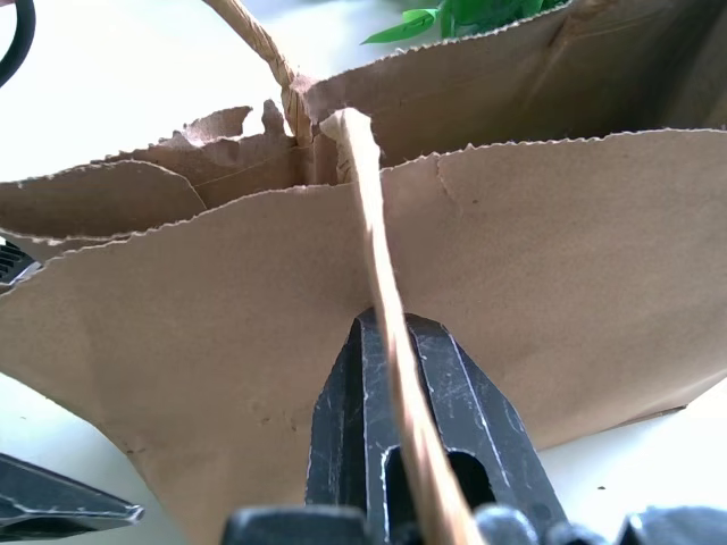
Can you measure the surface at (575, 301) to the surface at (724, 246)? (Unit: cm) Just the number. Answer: 3.9
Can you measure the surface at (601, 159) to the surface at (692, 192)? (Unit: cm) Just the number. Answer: 2.6
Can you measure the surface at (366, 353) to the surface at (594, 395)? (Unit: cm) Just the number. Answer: 10.3
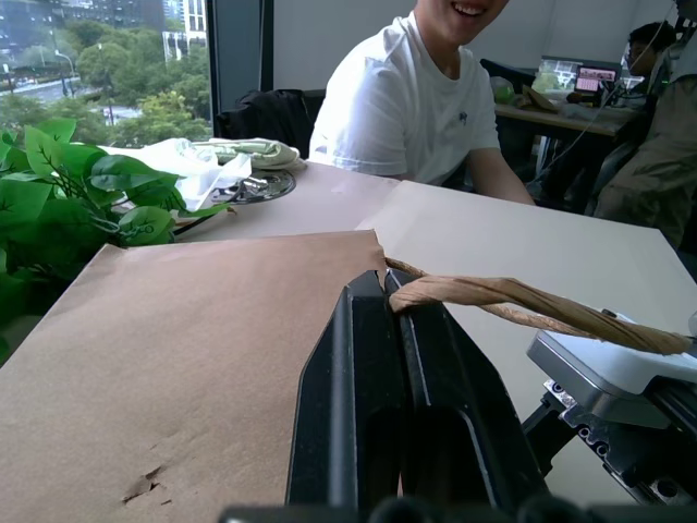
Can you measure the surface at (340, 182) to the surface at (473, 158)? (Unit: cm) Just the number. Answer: 38.3
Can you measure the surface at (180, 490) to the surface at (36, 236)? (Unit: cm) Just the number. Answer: 32.3
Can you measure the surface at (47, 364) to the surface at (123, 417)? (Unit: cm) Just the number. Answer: 4.8
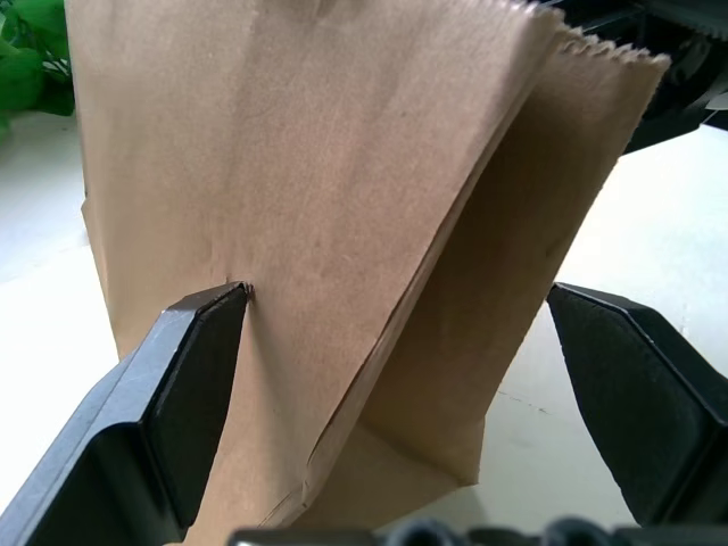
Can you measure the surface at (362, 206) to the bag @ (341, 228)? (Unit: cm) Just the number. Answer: 0.6
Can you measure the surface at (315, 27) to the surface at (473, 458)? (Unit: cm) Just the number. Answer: 11.7
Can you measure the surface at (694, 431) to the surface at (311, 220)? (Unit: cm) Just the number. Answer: 7.0
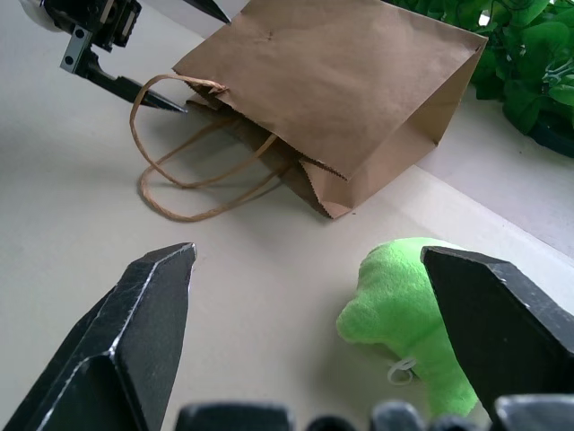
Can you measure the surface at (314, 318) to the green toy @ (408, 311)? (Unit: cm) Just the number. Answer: 6.8
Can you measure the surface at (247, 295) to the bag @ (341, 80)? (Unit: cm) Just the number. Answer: 16.0
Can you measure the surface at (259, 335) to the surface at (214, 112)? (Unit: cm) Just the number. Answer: 21.9
